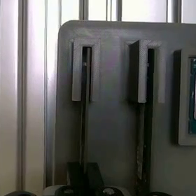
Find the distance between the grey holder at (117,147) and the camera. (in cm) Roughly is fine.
about 18 cm
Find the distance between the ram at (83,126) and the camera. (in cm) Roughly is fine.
about 17 cm
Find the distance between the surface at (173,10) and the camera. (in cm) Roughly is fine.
about 19 cm
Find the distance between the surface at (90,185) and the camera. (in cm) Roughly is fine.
about 12 cm
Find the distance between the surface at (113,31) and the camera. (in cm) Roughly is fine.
about 17 cm
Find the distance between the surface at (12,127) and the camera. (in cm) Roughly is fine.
about 18 cm
